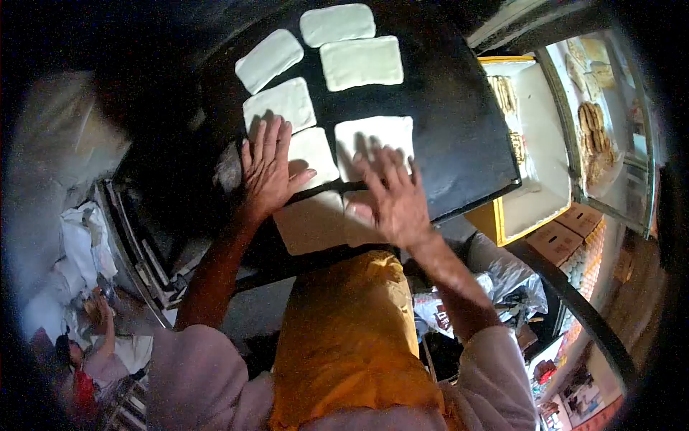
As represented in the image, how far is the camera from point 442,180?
1.311ft

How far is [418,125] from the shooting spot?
38.0 cm

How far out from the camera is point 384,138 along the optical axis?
38.3 centimetres

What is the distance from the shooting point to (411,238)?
339mm

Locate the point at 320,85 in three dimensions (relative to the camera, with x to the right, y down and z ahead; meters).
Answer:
(-0.037, -0.259, 0.372)

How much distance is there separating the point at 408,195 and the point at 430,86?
9.49 inches

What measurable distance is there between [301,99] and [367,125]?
14.0 centimetres

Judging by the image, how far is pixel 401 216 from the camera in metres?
0.337

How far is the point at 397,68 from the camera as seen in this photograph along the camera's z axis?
0.352 meters

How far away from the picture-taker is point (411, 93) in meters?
0.366

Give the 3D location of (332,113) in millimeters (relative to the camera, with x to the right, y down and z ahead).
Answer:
(-13, -200, 386)

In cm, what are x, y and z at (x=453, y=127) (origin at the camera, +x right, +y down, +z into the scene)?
(23.1, -18.4, 37.3)

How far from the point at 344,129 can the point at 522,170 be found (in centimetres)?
87.5

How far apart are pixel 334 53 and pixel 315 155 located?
0.218 metres

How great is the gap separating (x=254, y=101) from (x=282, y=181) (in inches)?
7.84

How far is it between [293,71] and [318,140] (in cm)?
16.3

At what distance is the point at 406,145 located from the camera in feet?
1.249

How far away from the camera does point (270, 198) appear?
37.0 cm
